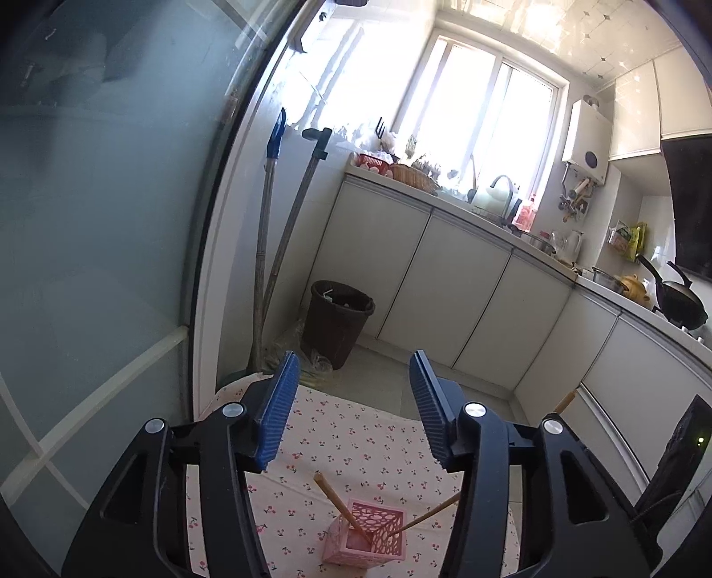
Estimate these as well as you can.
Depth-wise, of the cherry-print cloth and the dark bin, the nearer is the cherry-print cloth.
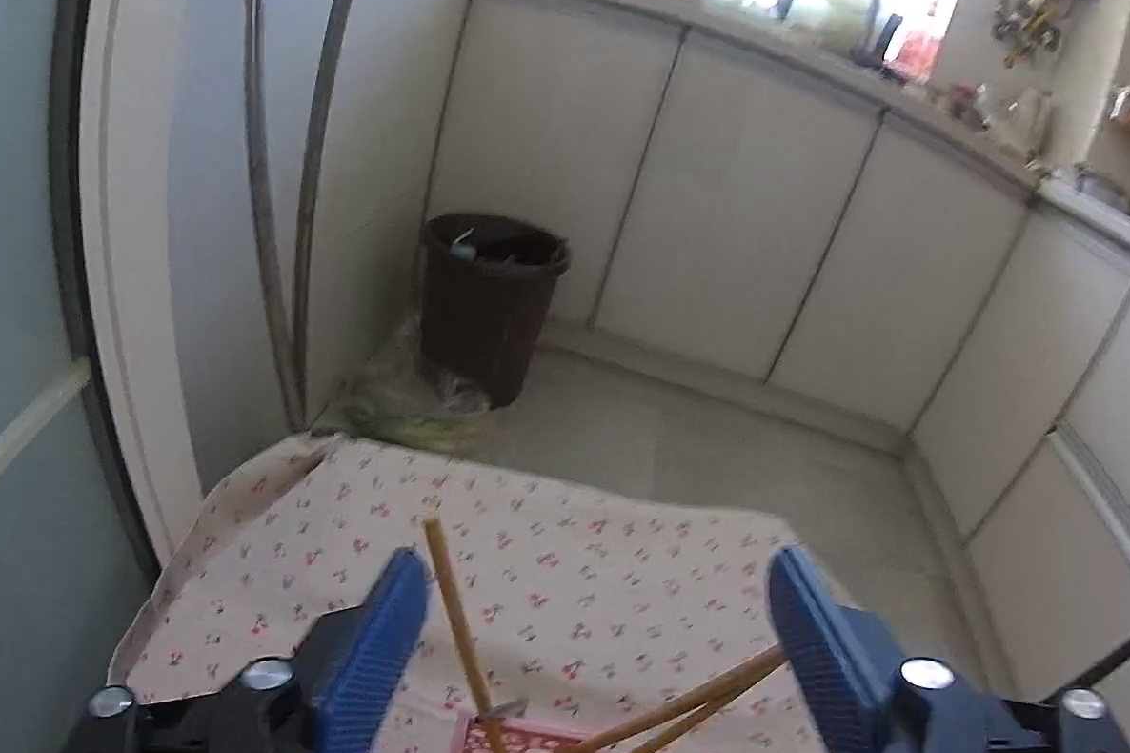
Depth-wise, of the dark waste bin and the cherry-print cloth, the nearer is the cherry-print cloth.
